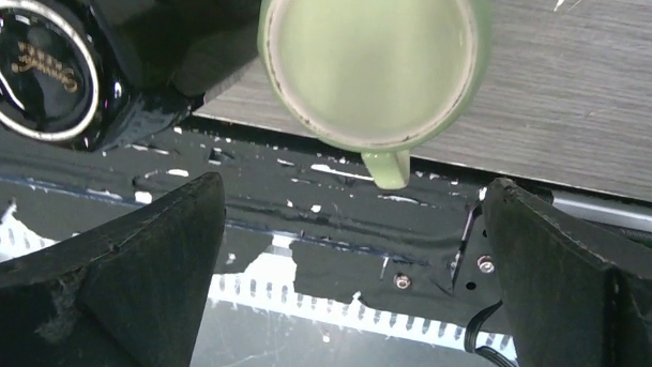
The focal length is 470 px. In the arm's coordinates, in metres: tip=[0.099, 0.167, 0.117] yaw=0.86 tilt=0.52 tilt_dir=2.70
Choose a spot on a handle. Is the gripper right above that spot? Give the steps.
Handle: pixel (389, 164)
Where the gripper would land: (364, 157)
Offset right in the picture ~ 0.008 m
Offset up in the picture ~ -0.012 m
Picture right, in the arm's axes = (cos(yaw), sin(yaw)) = (cos(0.86), sin(0.86)) = (0.652, 0.758)
Picture up, in the arm's axes = (-sin(yaw), cos(yaw)) = (-0.758, 0.652)
Move = offset right * picture right + offset up * picture up = 0.008 * (0.652, 0.758) + (-0.012) * (-0.758, 0.652) = (0.014, -0.002) m
Target = tip + move = (0.099, 0.167) + (0.014, -0.002) = (0.113, 0.165) m
Length of the move = sqrt(0.014**2 + (-0.002)**2) = 0.014 m
Lined up (within 0.02 m)? 0.014 < 0.02, so yes
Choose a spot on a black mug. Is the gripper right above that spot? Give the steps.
Black mug: pixel (105, 36)
Where the gripper would land: (364, 157)
Offset right in the picture ~ -0.077 m
Offset up in the picture ~ 0.048 m
Picture right, in the arm's axes = (cos(yaw), sin(yaw)) = (cos(0.86), sin(0.86)) = (0.652, 0.758)
Picture up, in the arm's axes = (-sin(yaw), cos(yaw)) = (-0.758, 0.652)
Move = offset right * picture right + offset up * picture up = -0.077 * (0.652, 0.758) + 0.048 * (-0.758, 0.652) = (-0.087, -0.027) m
Target = tip + move = (0.099, 0.167) + (-0.087, -0.027) = (0.012, 0.140) m
Length of the move = sqrt((-0.087)**2 + (-0.027)**2) = 0.091 m
Lined up (within 0.02 m)? 0.091 >= 0.02, so no
